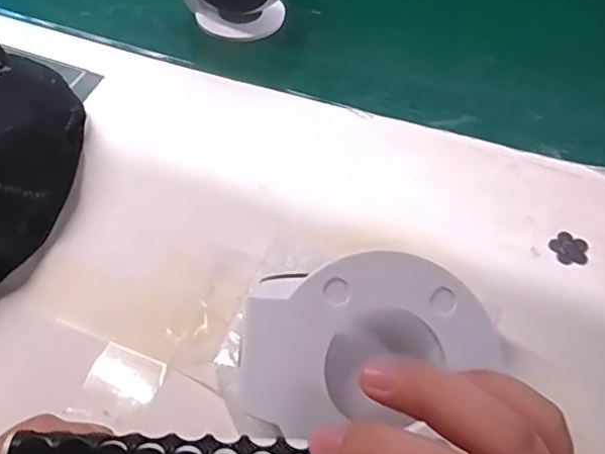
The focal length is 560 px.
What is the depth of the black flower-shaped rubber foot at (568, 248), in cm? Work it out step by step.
Opposite edges: (548, 246), (588, 246)
Physical span ≈ 2.9 cm
Span in pixels = 588 − 548 = 40 px
Distance = focal length × physical span ÷ span in pixels = 560 × 2.9 ÷ 40 = 40.6 cm
